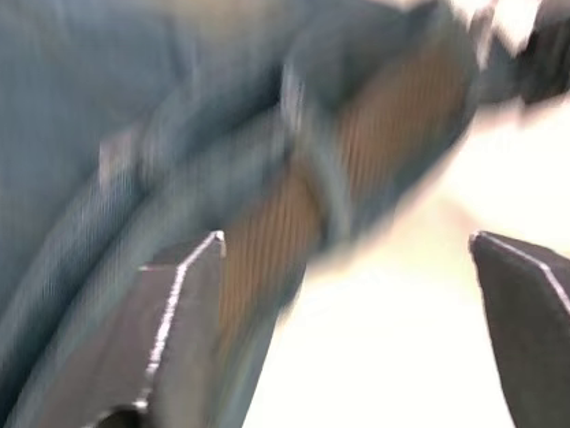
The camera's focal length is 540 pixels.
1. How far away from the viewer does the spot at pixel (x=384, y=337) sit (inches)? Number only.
10.3
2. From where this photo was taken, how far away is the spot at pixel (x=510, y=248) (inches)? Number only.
3.5
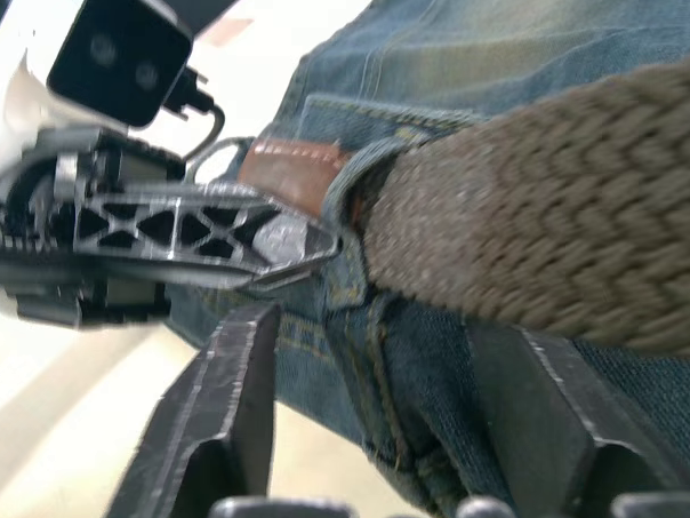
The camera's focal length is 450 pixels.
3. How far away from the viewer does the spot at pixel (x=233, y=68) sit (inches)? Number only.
18.2
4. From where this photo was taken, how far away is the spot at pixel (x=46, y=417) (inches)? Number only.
9.6
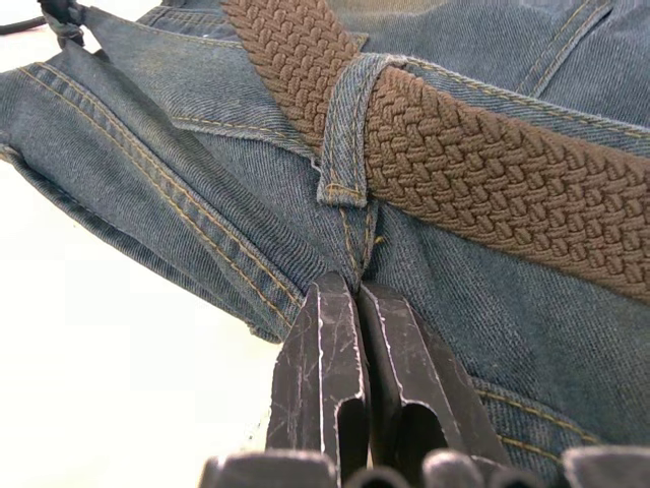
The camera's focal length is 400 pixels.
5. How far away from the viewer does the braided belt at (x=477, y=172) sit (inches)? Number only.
3.7
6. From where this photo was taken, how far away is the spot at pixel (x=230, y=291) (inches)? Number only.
4.6
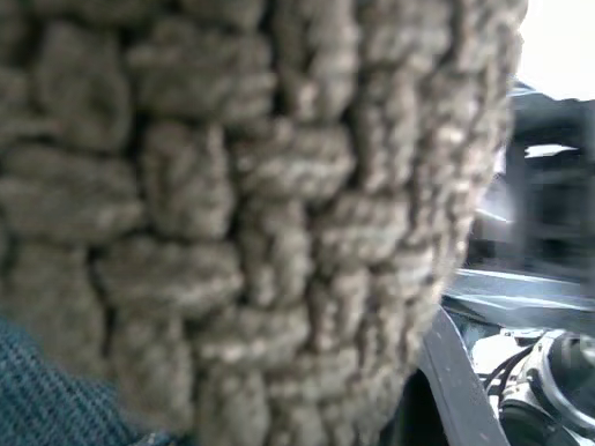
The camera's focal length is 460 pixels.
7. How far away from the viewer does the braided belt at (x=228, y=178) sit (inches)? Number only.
2.0
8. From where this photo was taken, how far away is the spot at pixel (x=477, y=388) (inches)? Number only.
2.7
